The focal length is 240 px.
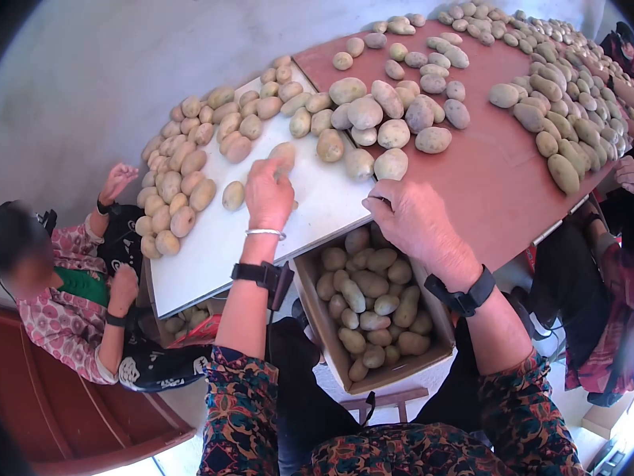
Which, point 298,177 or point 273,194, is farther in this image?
point 298,177

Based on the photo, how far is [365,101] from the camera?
378 millimetres

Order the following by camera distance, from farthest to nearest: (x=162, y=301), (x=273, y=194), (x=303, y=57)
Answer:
(x=303, y=57), (x=162, y=301), (x=273, y=194)

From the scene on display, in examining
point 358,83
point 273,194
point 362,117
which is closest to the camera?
point 273,194

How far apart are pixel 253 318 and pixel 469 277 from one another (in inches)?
10.21

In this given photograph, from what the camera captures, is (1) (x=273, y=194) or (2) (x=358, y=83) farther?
(2) (x=358, y=83)

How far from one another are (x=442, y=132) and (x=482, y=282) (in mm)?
293

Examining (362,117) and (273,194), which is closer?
(273,194)

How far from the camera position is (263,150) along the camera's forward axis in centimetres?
52.8

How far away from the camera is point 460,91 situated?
1.273 feet

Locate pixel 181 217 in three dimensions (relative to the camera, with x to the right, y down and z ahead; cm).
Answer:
(-30.0, -4.5, 47.7)

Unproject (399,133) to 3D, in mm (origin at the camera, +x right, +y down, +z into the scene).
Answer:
(143, -183, 379)

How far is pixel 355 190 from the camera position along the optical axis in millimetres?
432

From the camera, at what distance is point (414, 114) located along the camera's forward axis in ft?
1.253

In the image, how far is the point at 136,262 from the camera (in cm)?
72.0

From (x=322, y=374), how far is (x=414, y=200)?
0.705 metres

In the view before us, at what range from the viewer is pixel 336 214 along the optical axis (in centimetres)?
43.2

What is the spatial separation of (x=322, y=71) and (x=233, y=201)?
41.5cm

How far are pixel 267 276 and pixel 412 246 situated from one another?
18.7 centimetres

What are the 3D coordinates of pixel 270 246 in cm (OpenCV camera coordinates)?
(-6.4, 1.1, 32.7)

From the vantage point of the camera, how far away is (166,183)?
20.88 inches

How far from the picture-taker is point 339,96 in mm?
430

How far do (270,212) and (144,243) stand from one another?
405 mm
